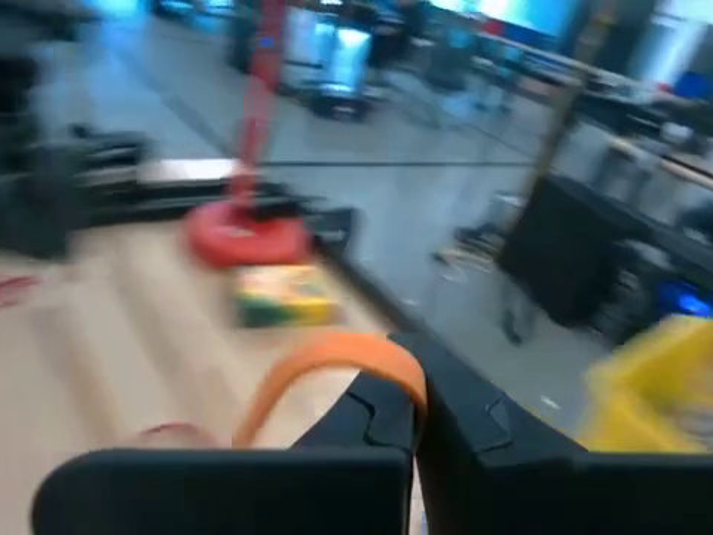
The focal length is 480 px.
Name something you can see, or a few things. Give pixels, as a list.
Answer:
- orange rubber band [345,351]

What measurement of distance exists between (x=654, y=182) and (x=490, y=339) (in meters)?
1.31

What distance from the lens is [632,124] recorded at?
253.7 cm

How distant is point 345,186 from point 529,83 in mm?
3007

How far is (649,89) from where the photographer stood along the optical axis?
2.67 meters

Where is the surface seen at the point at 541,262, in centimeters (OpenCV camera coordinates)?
(93.9, -2.6, 240.4)

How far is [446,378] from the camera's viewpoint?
0.08 metres

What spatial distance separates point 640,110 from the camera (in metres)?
2.55

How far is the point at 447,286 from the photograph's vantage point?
7.770 ft

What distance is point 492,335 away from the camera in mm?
2107

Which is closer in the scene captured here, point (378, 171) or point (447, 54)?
point (378, 171)

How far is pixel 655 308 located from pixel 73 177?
2444 mm

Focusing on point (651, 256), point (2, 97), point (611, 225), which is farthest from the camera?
point (651, 256)

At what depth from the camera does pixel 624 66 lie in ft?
8.62

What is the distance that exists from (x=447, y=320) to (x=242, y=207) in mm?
1643

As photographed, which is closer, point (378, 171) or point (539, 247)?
point (539, 247)

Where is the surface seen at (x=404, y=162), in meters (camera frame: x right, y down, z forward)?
(0.386, -0.830, 3.809)

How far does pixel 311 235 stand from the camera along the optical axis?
2.108 feet
